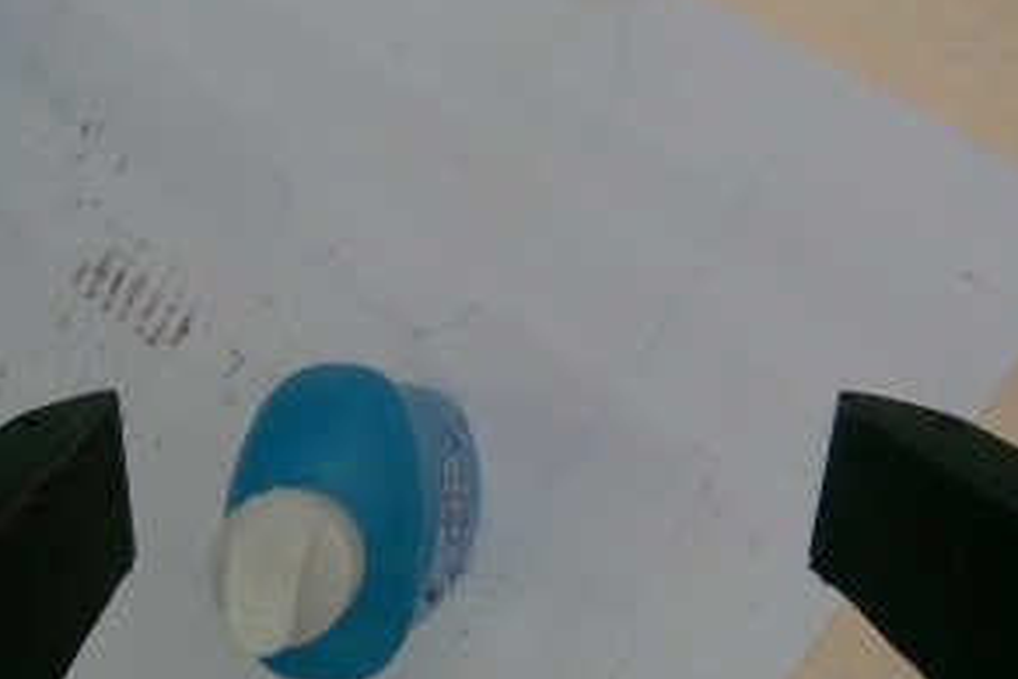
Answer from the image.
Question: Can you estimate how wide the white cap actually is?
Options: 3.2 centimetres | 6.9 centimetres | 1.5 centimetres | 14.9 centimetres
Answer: 3.2 centimetres

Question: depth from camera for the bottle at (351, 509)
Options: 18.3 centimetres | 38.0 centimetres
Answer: 18.3 centimetres

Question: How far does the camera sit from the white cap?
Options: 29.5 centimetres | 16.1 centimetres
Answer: 16.1 centimetres

